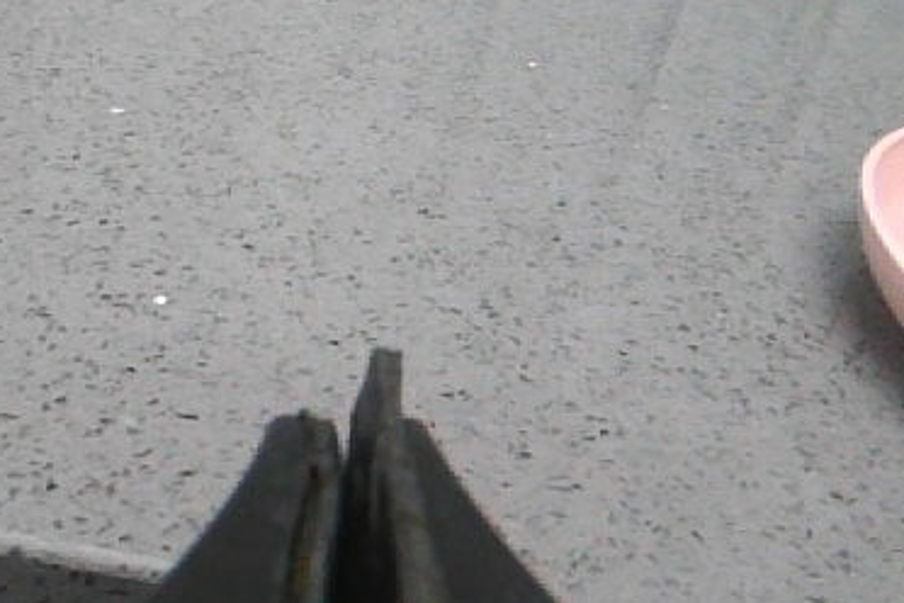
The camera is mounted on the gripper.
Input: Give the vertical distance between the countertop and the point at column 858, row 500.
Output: 0.0 centimeters
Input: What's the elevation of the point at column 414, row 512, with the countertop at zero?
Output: 7.6 centimeters
